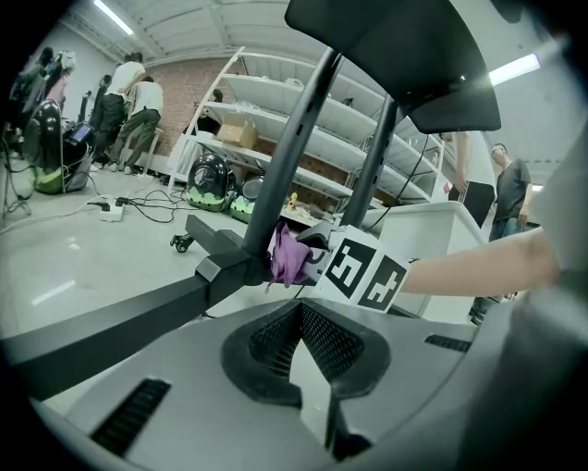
[request] depth of the spot at <299, 105> relative to the spot at <357, 303>, how much more
[reply] Around 8.1 cm
[request] How far does the camera sit from the spot at <312, 114>?
[reply] Around 19.6 cm
[request] Which is closer to where the photo was taken from, the spot at <205, 300> or the spot at <417, 154>?
[reply] The spot at <205, 300>
[request] Is the spot at <253, 182> out past 210 cm from the camera? (yes/no)
[reply] No
[request] Give the depth of the spot at <193, 136> relative to the camera.
[reply] Around 109.9 cm
[request] How far off is the spot at <193, 136> from the spot at <299, 105>?
[reply] Around 162.1 cm
